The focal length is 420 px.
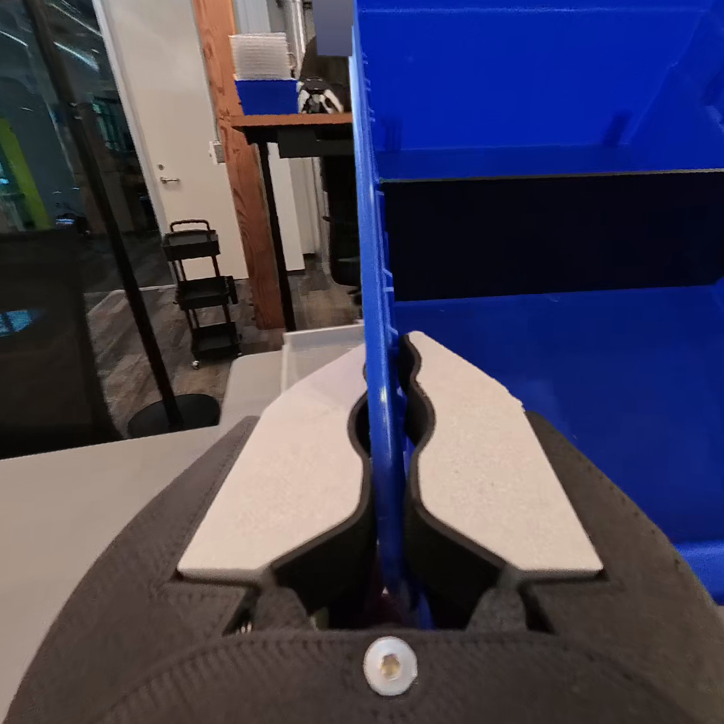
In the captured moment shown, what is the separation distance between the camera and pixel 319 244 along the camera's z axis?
4613 mm

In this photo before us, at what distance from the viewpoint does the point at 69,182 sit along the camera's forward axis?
4.426m

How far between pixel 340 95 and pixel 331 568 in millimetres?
2059

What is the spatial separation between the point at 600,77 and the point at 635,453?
0.229 m

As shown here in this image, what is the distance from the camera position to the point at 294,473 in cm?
7.9

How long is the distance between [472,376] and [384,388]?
0.023m

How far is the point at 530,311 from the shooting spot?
0.717 ft

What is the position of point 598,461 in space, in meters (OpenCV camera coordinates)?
(0.105, 0.044, 0.179)

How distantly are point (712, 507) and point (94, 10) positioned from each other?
4.675 m

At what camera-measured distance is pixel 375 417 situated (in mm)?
97

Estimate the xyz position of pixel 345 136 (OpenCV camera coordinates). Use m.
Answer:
(-0.058, -0.873, 1.681)

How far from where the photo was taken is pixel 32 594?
0.486m

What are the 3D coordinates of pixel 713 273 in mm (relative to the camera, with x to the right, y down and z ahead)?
(187, -47, 212)

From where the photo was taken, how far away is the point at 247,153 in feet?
8.200

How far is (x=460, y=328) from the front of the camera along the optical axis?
217mm

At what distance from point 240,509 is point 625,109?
33.2 centimetres

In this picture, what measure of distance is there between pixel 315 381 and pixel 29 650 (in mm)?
526

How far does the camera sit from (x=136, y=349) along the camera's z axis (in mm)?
2834
